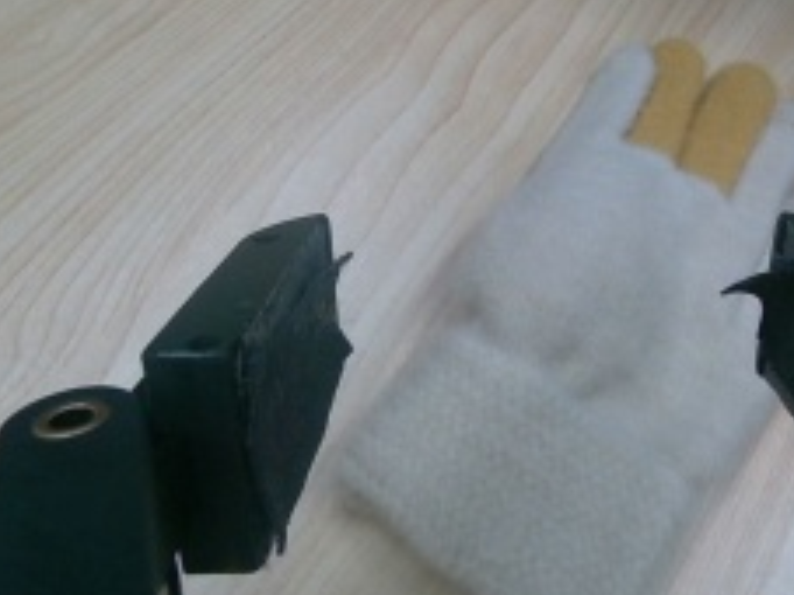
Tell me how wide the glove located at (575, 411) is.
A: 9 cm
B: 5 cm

A

